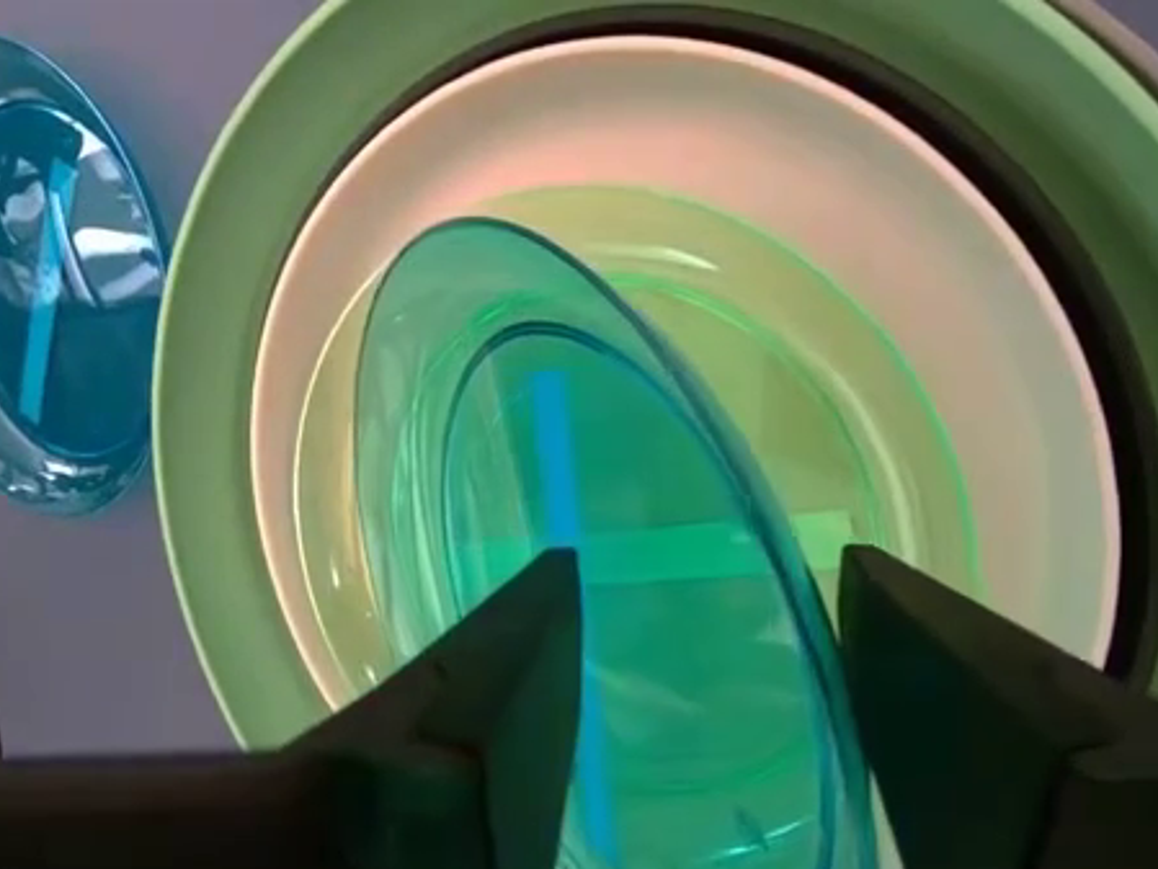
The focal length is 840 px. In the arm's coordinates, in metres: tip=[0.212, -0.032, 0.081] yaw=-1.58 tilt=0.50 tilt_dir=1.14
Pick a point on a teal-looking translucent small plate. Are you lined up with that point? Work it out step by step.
Teal-looking translucent small plate: at (542, 437)
Going straight down, the gripper lands at: (820, 513)
Offset right in the picture ≈ -0.046 m
Offset up in the picture ≈ 0.016 m
Picture right, in the arm's axes = (cos(yaw), sin(yaw)) = (cos(-1.58), sin(-1.58)) = (-0.009, -1.000)
Picture up, in the arm's axes = (-sin(yaw), cos(yaw)) = (1.000, -0.009)
Move = offset right × picture right + offset up × picture up = -0.046 × (-0.009, -1.000) + 0.016 × (1.000, -0.009) = (0.016, 0.046) m
Goal = tip + move = (0.212, -0.032) + (0.016, 0.046) = (0.228, 0.014) m
Distance to move = √(0.016² + 0.046²) = 0.049 m
Lined up (within 0.02 m)? 0.049 ≥ 0.02, so no
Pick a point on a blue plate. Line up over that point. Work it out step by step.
Blue plate: at (21, 243)
Going straight down, the gripper lands at: (820, 513)
Offset right in the picture ≈ -0.290 m
Offset up in the picture ≈ 0.064 m
Picture right, in the arm's axes = (cos(yaw), sin(yaw)) = (cos(-1.58), sin(-1.58)) = (-0.009, -1.000)
Picture up, in the arm's axes = (-sin(yaw), cos(yaw)) = (1.000, -0.009)
Move = offset right × picture right + offset up × picture up = -0.290 × (-0.009, -1.000) + 0.064 × (1.000, -0.009) = (0.067, 0.289) m
Goal = tip + move = (0.212, -0.032) + (0.067, 0.289) = (0.279, 0.257) m
Distance to move = √(0.067² + 0.289²) = 0.297 m
Lined up already (within 0.02 m)? 0.297 ≥ 0.02, so no
